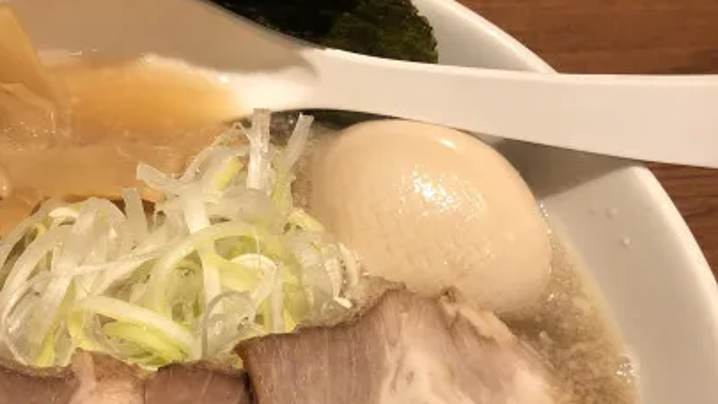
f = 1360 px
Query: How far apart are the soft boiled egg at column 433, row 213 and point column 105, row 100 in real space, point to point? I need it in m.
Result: 0.076
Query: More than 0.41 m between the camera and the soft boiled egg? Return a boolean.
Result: False
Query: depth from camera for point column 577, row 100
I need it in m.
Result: 0.286
